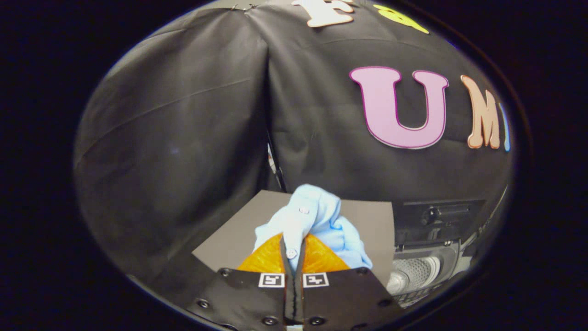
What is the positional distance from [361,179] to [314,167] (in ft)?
0.58

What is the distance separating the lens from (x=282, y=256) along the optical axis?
9.0cm

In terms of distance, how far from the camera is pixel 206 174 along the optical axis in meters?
0.34

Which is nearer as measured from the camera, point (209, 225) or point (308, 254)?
point (308, 254)

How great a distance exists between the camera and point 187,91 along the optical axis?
23.4 centimetres

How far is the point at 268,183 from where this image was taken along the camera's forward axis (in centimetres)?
57.8

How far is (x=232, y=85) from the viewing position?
0.33m

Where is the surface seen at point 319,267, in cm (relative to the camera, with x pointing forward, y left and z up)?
(7.6, -1.4, -6.9)

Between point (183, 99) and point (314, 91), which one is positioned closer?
point (183, 99)

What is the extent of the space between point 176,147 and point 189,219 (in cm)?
21.2

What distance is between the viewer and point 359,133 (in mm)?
443

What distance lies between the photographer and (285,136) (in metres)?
0.53

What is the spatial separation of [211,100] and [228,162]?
0.21m

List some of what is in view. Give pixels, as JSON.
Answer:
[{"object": "washing machine", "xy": [427, 257]}, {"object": "perforated metal drum", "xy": [411, 273]}, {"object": "light blue buttoned garment", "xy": [317, 220]}, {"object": "raised dark lid", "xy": [436, 213]}]

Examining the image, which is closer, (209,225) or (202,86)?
(202,86)

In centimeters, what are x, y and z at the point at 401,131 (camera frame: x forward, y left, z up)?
(37.8, -33.1, 14.6)

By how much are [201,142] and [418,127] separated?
2.060ft

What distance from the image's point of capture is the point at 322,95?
1.411 ft
